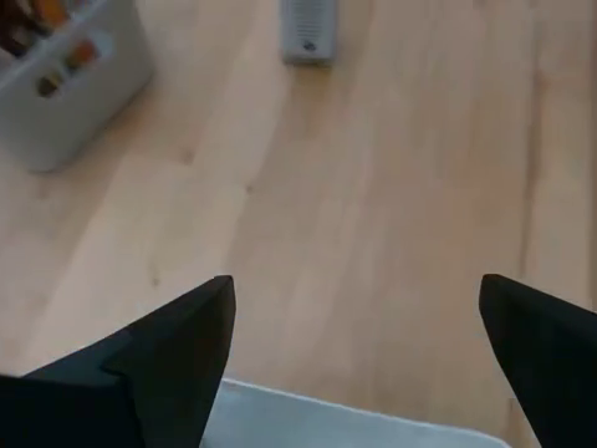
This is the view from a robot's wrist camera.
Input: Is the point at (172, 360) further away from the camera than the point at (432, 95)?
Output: No.
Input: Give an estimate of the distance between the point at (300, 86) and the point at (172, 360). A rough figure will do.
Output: They're about 27 cm apart.
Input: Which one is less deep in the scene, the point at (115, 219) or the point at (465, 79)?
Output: The closer one is the point at (115, 219).
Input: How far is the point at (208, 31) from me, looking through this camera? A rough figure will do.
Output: Depth: 33 cm.
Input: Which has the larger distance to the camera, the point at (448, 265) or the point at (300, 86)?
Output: The point at (300, 86) is the more distant one.
